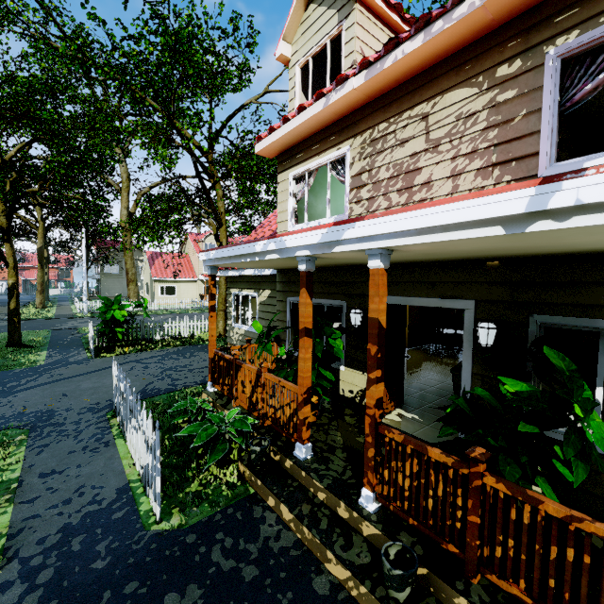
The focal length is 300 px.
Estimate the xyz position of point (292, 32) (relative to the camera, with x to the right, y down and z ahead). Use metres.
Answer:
(-0.23, -6.21, 6.96)

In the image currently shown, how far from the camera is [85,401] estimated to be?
23.9 ft

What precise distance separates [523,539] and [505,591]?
594 millimetres

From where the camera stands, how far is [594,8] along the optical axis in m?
3.13

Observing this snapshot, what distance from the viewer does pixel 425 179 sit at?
462cm

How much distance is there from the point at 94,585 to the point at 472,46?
7567mm

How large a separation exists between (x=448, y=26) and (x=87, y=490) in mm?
7803

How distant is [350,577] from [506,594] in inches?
49.2

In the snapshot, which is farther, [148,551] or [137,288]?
[137,288]

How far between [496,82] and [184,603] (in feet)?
21.8

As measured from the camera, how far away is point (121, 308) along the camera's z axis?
11.8m

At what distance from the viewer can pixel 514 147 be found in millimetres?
3709

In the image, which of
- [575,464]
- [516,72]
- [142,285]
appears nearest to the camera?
[575,464]

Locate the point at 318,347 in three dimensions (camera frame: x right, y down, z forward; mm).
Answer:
(254, 704, 4645)

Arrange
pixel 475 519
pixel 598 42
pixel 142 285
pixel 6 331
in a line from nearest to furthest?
pixel 475 519, pixel 598 42, pixel 6 331, pixel 142 285

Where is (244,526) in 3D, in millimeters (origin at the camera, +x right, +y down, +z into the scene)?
(-673, 2641, 3559)

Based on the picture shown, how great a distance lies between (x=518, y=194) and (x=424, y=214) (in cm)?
66

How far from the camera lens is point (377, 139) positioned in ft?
17.4

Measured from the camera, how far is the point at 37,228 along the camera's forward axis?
103ft

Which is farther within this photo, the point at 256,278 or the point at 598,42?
the point at 256,278

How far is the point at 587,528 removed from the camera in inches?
75.9

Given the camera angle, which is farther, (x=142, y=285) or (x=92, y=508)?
(x=142, y=285)

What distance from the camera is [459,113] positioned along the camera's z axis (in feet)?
13.8
